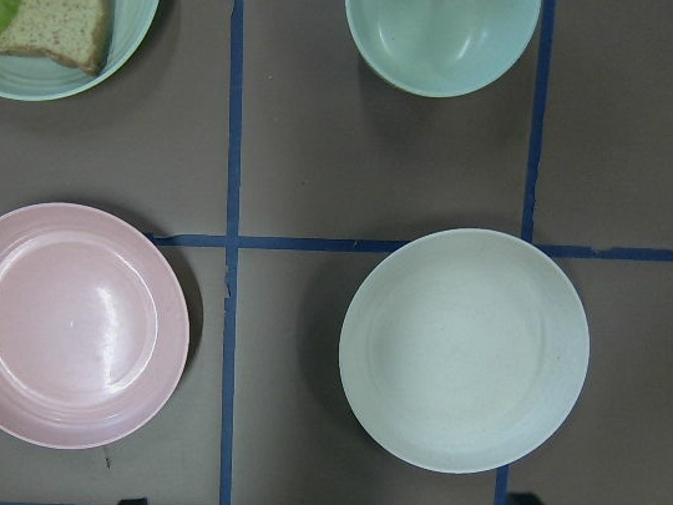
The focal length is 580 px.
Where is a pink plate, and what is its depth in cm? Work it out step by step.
Location: (65, 317)
Edge pixels: (64, 203), (64, 448)
Apparent span = 448 - 203 = 245 px
Real span ≈ 20.8 cm
Depth = focal length × real span / apparent span = 580 × 20.8 / 245 = 49.2 cm
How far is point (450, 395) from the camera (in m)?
0.493
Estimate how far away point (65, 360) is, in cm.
49.7
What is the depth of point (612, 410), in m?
0.500
